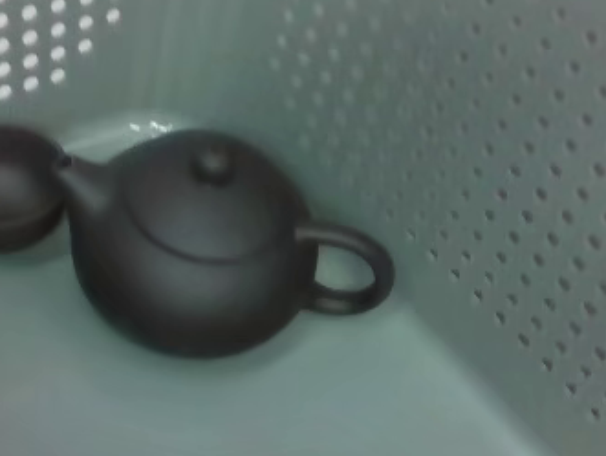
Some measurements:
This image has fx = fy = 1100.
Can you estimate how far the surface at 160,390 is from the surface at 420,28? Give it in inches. 5.5
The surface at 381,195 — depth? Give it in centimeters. 37.4
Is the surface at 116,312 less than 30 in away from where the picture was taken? Yep.
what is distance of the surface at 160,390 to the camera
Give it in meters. 0.355
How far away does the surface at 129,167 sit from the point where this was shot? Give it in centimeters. 35.1
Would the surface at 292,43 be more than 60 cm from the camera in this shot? Nope.
